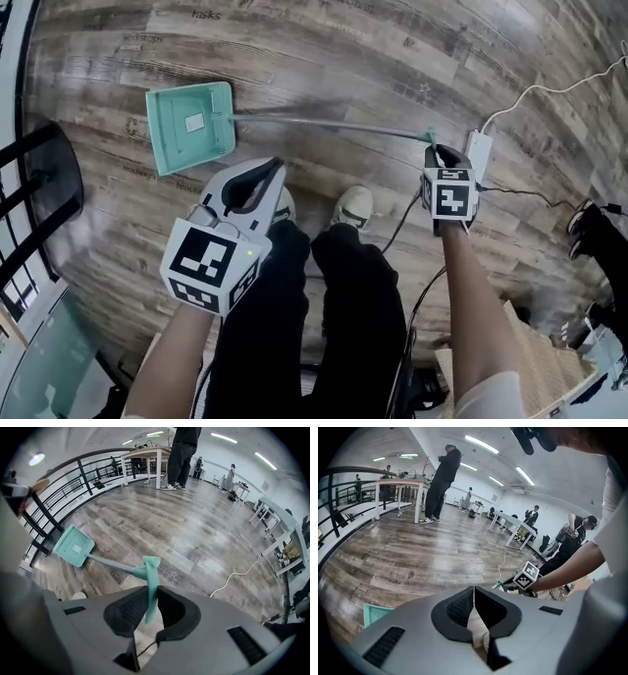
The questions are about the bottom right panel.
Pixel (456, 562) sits 79.9 cm from the camera.
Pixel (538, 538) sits 308.3 cm from the camera.
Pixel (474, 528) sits 219.3 cm from the camera.
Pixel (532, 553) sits 277.6 cm from the camera.
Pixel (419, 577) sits 49.9 cm from the camera.
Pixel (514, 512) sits 458.6 cm from the camera.
